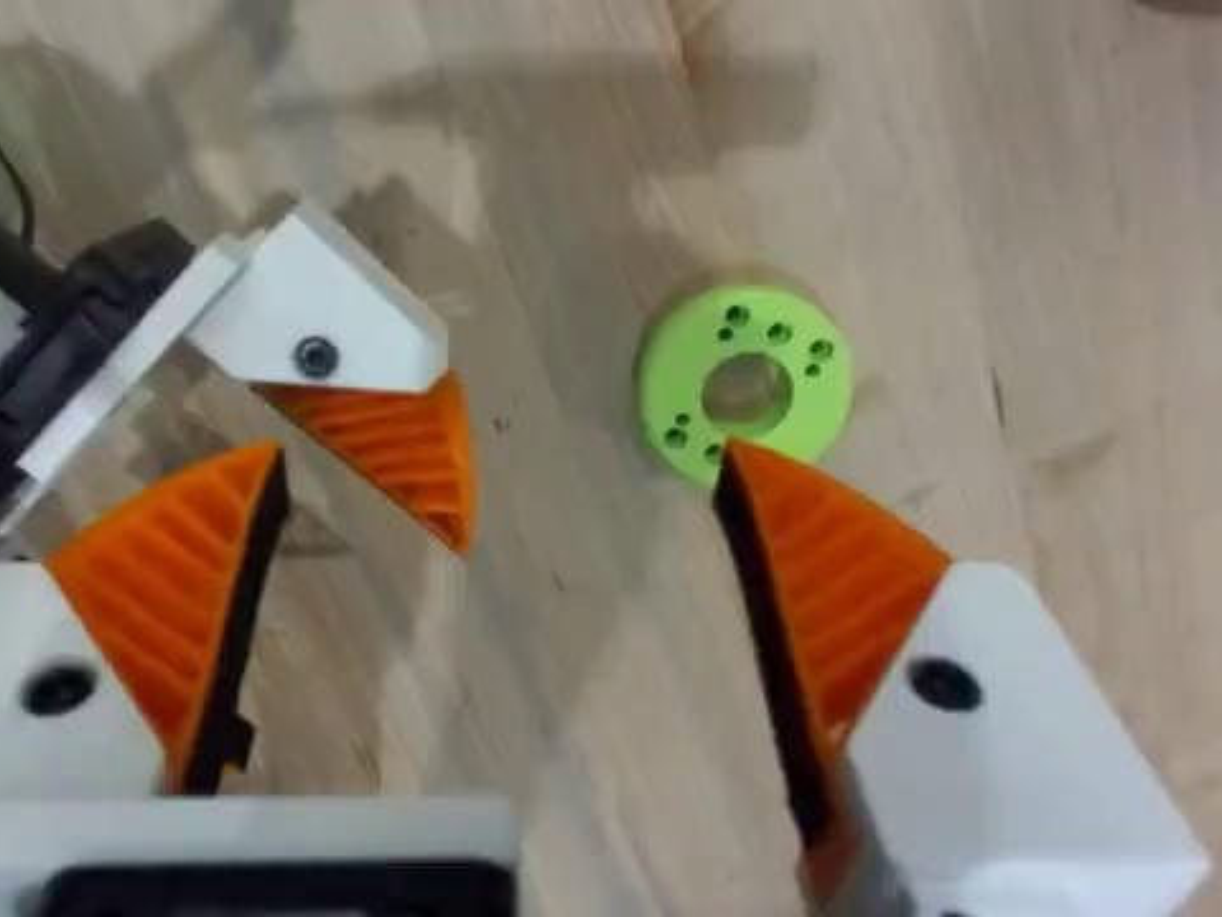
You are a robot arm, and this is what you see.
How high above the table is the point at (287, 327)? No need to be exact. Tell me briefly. Its height is 180 mm.
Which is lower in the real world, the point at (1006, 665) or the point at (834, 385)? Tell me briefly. The point at (834, 385) is lower.
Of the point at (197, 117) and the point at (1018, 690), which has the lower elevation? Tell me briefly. The point at (197, 117) is lower.
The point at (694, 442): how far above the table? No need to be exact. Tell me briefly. Its height is 20 mm.
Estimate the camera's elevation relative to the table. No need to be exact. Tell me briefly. The camera is at 401 mm.
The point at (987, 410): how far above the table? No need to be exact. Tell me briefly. It's 0 mm up.
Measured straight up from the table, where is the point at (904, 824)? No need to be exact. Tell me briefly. It's 337 mm up.
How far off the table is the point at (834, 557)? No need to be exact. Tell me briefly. It's 299 mm up.
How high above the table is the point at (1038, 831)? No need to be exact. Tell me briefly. It's 338 mm up.
